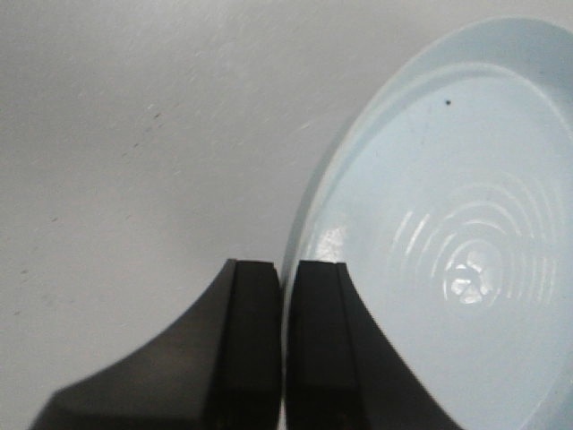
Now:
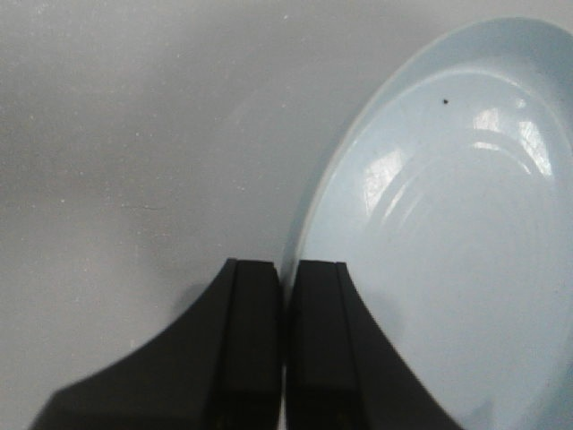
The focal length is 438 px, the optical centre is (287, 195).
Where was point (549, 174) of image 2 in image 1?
out of view
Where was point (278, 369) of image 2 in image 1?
on the gripper
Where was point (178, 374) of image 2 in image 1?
on the gripper
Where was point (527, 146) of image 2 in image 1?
out of view
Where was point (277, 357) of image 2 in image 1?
on the gripper
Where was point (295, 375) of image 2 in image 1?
on the gripper
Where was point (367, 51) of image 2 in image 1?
out of view
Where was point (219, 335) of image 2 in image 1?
on the gripper
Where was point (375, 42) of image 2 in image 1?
out of view
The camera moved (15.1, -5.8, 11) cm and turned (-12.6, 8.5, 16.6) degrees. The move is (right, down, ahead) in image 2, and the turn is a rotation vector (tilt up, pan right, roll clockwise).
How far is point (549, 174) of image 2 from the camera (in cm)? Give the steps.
Match in image 1: out of view, so can't triangulate
Estimated depth ≈ 17.4 cm
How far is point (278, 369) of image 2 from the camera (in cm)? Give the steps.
Match in image 1: it moves with the camera, so can't triangulate
Estimated depth ≈ 7.5 cm
